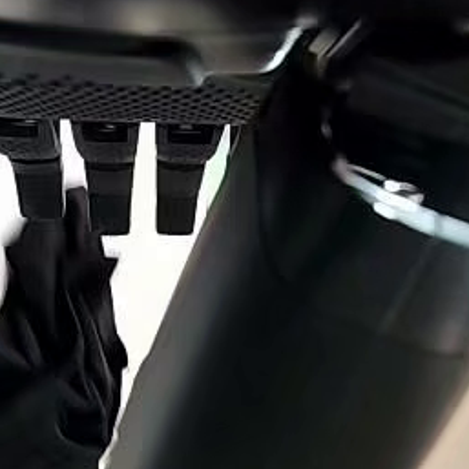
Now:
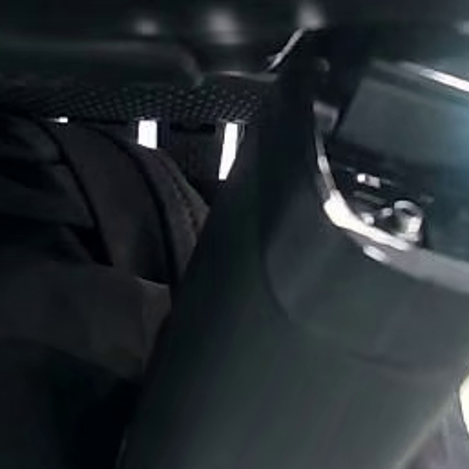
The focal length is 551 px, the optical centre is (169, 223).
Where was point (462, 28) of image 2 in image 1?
on the gripper
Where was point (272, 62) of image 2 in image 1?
on the gripper
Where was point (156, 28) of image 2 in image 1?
on the gripper
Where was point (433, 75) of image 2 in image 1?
moved
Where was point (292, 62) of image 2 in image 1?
on the gripper
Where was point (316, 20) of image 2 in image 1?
on the gripper
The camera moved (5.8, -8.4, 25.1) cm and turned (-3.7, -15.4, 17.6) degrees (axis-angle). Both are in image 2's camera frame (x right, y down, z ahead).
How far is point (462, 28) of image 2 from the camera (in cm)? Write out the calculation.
In image 1: it moves with the camera, so can't triangulate
Depth by eye ≈ 6.3 cm
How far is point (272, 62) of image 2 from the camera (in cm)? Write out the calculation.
In image 1: it moves with the camera, so can't triangulate
Depth by eye ≈ 7.0 cm
